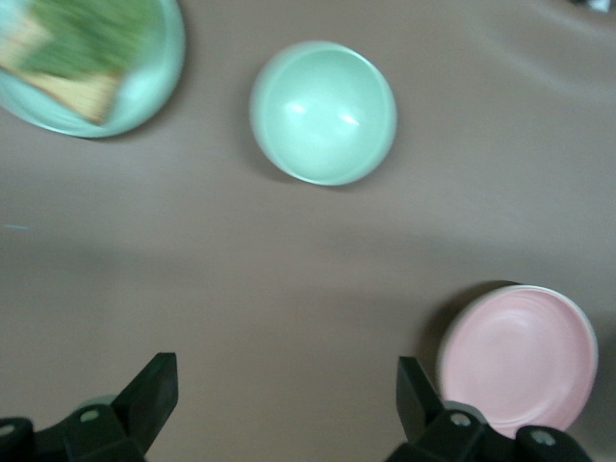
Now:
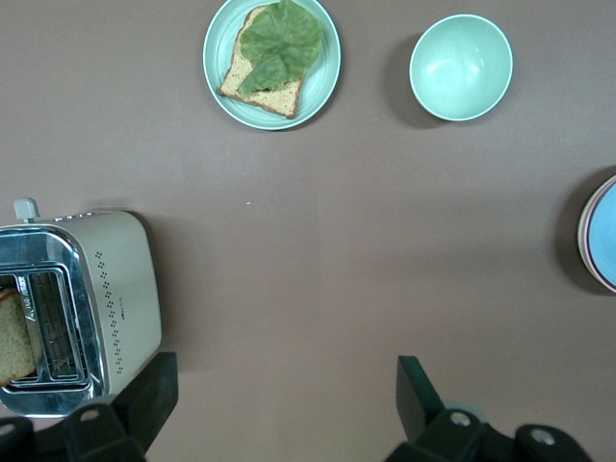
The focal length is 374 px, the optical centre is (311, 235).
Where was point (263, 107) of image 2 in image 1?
[54, 98]
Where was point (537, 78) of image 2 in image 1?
[427, 153]
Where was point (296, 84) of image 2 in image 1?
[111, 80]
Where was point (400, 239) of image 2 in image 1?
[224, 318]
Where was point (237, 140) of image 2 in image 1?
[16, 135]
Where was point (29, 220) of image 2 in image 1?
out of view
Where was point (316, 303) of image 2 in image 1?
[92, 384]
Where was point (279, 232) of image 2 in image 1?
[56, 276]
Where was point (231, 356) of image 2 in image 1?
out of view
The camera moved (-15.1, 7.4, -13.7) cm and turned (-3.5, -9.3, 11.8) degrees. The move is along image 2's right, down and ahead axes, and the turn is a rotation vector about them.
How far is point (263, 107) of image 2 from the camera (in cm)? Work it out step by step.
Match in image 1: (54, 98)
Lens distortion: small
With the camera's turn undone = (54, 98) rotated by (3.5, 9.3, -11.8) degrees = (109, 132)
Disparity in x = 109 − 263 = -154 px
Pixels from centre = 109 − 311 = -202 px
Depth = (focal length × move right − pixels from centre × move ahead) / disparity = (374 × (-15.1) − (-202) × (-13.7)) / (-154) = (-5647.4 − 2767.4) / (-154) = -8414.8 / (-154) = 54.6 cm
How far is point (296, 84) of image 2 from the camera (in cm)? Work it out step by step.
Match in image 1: (111, 80)
Lens distortion: small
With the camera's turn undone = (111, 80) rotated by (3.5, 9.3, -11.8) degrees = (152, 102)
Disparity in x = 152 − 296 = -144 px
Pixels from centre = 152 − 311 = -159 px
Depth = (focal length × move right − pixels from centre × move ahead) / disparity = (374 × (-15.1) − (-159) × (-13.7)) / (-144) = (-5647.4 − 2178.3) / (-144) = -7825.7 / (-144) = 54.3 cm
